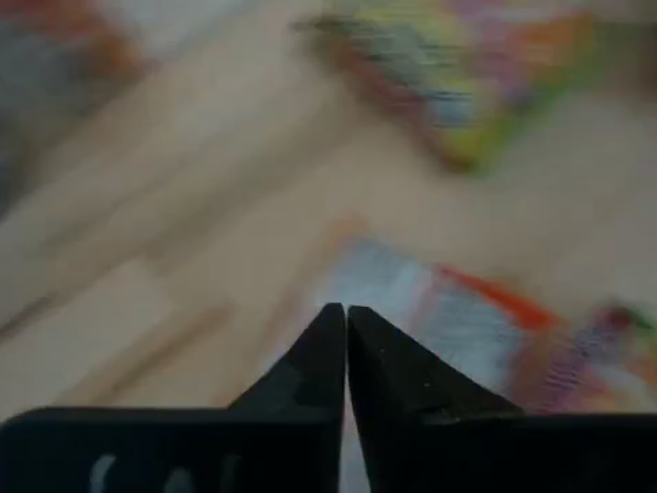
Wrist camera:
Judging from the image, how far is the surface at [255, 178] from the surface at [641, 62] in m?
0.246 m.
What depth would a depth sensor at the camera report for the surface at [641, 62] in m?
0.277 m.
Is the camera more than 0.18 m away from the surface at [494, 49]?
Yes.
What distance is the surface at [117, 238] from the camera at in m?
0.253 m.
I want to know how far the surface at [572, 392] is from the camera. Use m.
0.192 m.
Checking: how far is the surface at [534, 327] from my camera right now in m?
0.227 m.
Tell me the distance from the viewpoint to the surface at [255, 178]. Use m.
0.261 m.
In the actual world, the surface at [117, 238] is how far from the surface at [418, 121] in m?
0.184 m.
